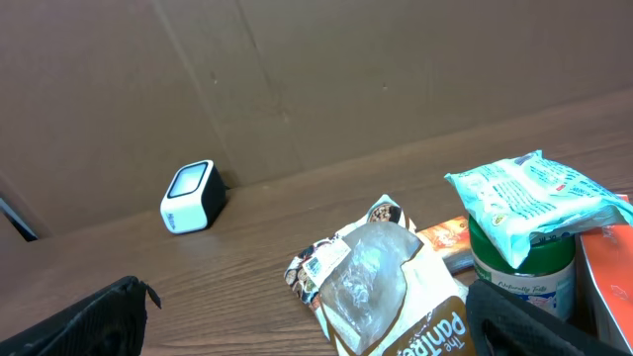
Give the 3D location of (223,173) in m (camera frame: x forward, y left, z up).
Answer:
(0.706, 0.199, 0.007)

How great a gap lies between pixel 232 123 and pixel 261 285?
0.362 metres

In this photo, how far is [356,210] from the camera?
1.527 ft

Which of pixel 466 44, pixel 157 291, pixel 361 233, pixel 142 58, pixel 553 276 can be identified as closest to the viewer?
pixel 553 276

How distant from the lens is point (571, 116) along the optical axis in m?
0.493

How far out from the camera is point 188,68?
1.984 feet

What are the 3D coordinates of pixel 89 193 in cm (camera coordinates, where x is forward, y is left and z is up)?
(79.7, 56.2, -4.2)

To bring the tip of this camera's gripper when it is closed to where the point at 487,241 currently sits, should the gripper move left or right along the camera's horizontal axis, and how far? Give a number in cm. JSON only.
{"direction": "right", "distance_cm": 11.7}

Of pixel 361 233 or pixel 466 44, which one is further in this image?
pixel 466 44

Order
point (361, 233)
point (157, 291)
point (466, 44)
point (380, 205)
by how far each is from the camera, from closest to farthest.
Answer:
point (361, 233), point (380, 205), point (157, 291), point (466, 44)

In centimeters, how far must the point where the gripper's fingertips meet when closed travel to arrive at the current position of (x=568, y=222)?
16.3

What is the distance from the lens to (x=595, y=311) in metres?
0.187

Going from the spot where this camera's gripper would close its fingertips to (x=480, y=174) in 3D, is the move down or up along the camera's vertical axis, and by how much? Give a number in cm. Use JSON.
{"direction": "up", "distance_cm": 3.7}

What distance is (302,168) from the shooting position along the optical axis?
26.35 inches

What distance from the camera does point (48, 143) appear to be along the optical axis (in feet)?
2.438

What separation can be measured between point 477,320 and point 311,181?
0.519m

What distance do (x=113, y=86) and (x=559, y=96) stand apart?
828mm

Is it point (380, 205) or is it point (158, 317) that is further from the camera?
point (158, 317)

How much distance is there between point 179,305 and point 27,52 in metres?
0.619

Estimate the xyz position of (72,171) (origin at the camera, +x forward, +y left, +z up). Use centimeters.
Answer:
(77.1, 58.5, 1.3)

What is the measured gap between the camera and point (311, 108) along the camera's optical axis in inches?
23.89

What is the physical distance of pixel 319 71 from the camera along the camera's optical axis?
57.3 centimetres

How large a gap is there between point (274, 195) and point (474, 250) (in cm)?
41.6

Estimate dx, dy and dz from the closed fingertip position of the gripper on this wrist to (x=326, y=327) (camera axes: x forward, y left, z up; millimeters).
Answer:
(192, -12, -101)

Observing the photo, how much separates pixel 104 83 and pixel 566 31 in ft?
2.724

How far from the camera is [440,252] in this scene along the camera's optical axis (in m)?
0.305
